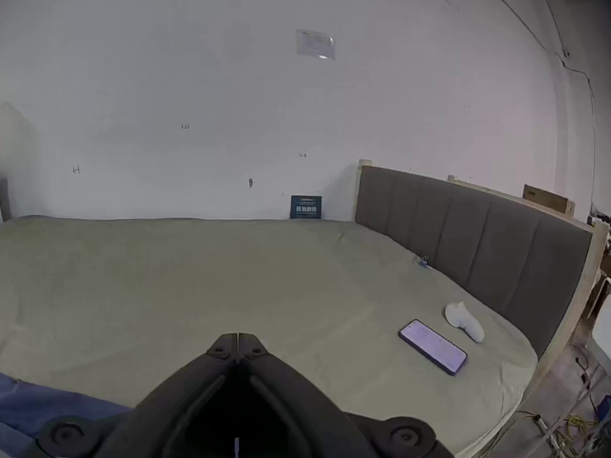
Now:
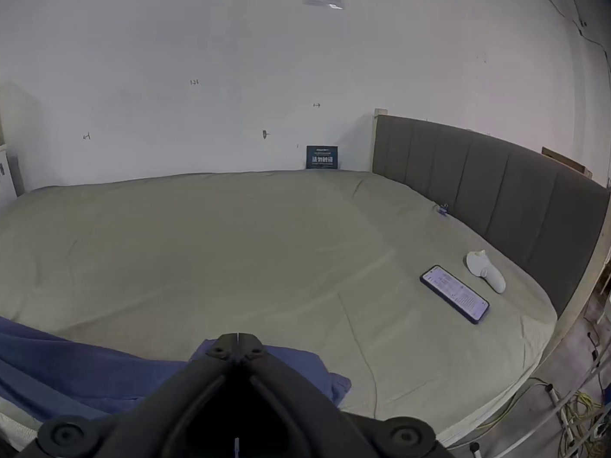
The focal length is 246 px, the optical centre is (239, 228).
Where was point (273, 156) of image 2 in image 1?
[258, 205]
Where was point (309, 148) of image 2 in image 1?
[293, 197]
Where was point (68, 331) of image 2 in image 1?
[49, 373]
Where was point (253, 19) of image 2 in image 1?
[248, 67]
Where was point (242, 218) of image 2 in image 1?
[224, 270]
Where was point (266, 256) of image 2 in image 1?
[247, 311]
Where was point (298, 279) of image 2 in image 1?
[278, 336]
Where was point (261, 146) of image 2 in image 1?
[246, 194]
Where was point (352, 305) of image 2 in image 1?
[329, 362]
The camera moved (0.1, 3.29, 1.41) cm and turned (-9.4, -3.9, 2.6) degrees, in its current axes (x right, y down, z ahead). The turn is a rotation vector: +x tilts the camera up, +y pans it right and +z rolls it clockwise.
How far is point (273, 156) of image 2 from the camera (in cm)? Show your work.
Match in image 1: (258, 205)
Lens distortion: small
Without the rotation = (258, 205) rotated by (9.4, 3.9, -2.6) degrees = (274, 162)
Shift in y = 162 - 156 = 6 px, too small to triangulate
Depth by eye ≈ 122.9 cm
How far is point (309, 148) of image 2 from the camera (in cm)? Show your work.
Match in image 1: (293, 197)
Lens distortion: small
Without the rotation = (293, 197) rotated by (9.4, 3.9, -2.6) degrees = (311, 151)
Shift in y = 151 - 148 = 3 px, too small to triangulate
Depth by eye ≈ 121.0 cm
